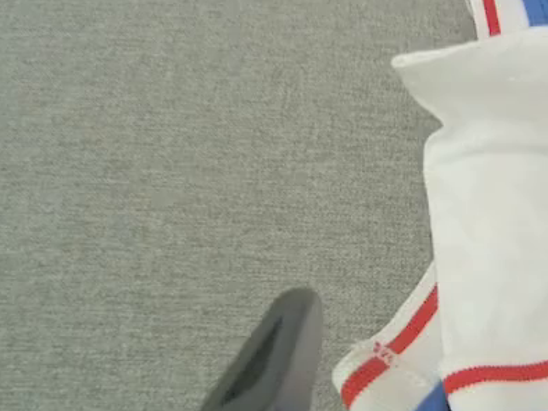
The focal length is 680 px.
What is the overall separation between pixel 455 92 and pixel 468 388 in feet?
0.30

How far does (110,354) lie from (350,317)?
0.06m

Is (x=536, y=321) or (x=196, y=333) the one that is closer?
(x=536, y=321)

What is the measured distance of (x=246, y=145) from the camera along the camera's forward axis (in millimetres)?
226

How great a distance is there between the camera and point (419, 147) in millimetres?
217

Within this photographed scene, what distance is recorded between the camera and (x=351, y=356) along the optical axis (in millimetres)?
175

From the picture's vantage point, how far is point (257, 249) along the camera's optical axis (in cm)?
20.1

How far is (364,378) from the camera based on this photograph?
0.17 m

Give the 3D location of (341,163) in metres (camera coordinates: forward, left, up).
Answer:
(0.217, -0.021, 0.013)

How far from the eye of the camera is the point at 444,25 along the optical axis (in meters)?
0.26

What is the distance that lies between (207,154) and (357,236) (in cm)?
5.6

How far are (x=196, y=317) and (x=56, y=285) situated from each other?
0.04 metres

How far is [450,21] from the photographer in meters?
0.26

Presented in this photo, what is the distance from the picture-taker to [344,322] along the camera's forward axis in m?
0.18

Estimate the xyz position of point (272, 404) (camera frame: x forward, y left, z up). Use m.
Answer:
(0.085, 0.000, -0.024)

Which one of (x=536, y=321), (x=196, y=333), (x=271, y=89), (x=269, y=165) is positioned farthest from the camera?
(x=271, y=89)

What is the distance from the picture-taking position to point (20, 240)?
0.710 ft

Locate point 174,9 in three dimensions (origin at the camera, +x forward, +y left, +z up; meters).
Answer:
(0.277, 0.035, 0.072)

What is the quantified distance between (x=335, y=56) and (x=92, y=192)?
9.1 centimetres

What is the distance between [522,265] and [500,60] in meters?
0.06

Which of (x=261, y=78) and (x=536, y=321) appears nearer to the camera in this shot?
(x=536, y=321)

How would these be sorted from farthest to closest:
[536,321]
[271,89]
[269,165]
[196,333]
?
[271,89] → [269,165] → [196,333] → [536,321]

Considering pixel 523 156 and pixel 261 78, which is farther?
pixel 261 78
